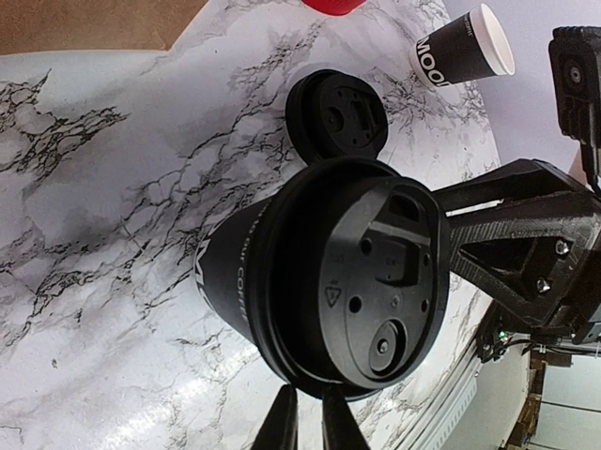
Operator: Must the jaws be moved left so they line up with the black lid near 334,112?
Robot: No
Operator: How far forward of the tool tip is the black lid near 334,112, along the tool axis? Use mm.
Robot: 175 mm
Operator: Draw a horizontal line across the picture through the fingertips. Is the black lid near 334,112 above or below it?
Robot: Above
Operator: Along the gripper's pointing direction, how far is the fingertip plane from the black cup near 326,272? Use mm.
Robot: 12 mm
